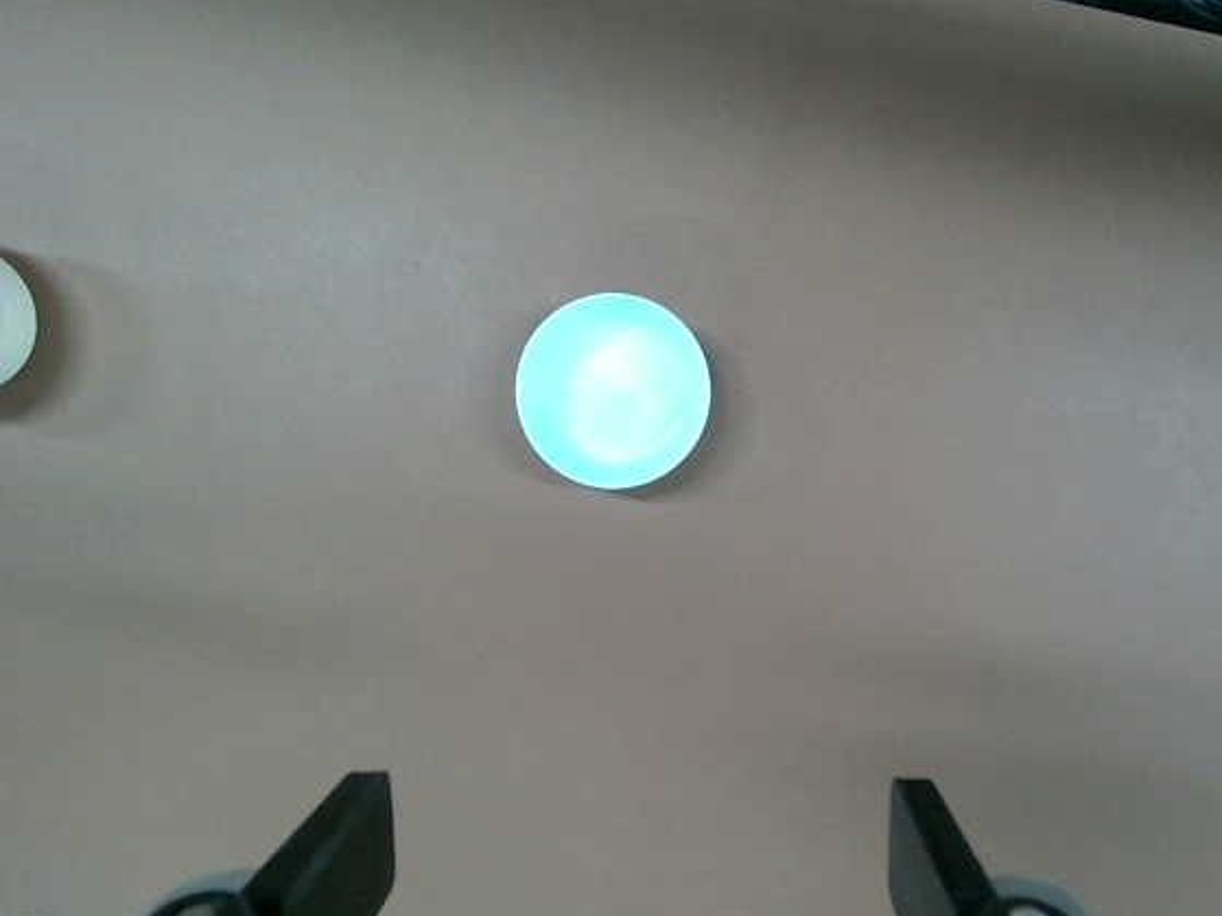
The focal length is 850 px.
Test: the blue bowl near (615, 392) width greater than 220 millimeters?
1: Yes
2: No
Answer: 2
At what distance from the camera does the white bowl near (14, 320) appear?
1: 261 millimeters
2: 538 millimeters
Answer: 2
